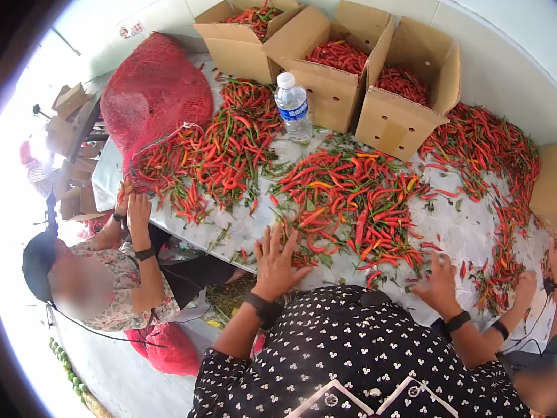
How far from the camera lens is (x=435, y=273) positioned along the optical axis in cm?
38.2

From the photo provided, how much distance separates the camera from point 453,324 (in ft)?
0.891

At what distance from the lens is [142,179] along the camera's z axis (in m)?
0.604

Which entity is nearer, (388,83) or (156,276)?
(388,83)

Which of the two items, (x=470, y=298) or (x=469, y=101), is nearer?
(x=470, y=298)

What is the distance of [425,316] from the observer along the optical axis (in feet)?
1.293

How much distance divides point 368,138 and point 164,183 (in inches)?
22.99

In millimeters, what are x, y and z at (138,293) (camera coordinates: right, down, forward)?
(-415, 228, 486)

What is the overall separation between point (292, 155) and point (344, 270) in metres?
0.310

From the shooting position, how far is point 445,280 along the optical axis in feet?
1.168

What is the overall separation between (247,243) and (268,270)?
100mm

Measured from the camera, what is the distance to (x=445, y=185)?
0.450 meters

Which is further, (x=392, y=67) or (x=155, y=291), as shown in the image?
(x=155, y=291)

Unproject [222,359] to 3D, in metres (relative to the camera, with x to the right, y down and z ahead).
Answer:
(-0.107, 0.248, 0.287)

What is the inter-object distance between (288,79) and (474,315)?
755 mm

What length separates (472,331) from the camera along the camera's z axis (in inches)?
9.30

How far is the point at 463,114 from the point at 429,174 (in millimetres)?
267

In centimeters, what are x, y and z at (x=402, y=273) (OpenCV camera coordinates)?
(29.0, 15.3, 42.9)

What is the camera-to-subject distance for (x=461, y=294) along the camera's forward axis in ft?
1.242

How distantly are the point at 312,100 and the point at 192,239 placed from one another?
45.1cm

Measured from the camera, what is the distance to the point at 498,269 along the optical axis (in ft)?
1.171
